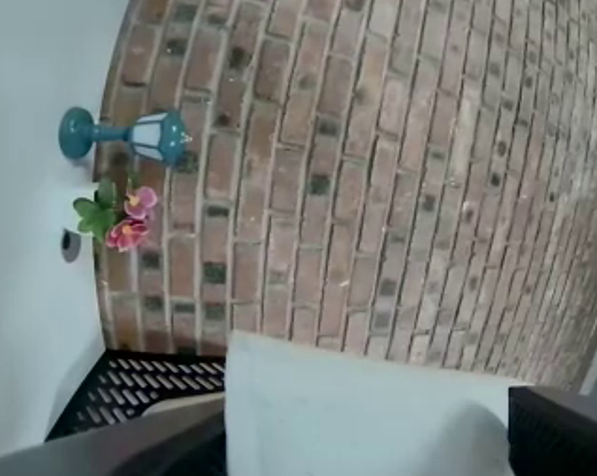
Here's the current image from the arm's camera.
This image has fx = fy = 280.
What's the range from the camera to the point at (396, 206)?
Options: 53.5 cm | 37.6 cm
53.5 cm
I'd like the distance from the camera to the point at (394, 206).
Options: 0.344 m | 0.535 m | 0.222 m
0.535 m
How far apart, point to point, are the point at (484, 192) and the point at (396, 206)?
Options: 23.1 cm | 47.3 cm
23.1 cm
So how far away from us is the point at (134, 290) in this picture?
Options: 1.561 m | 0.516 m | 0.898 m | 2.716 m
0.516 m
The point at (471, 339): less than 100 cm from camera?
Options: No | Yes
Yes
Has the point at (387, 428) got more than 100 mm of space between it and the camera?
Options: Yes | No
No
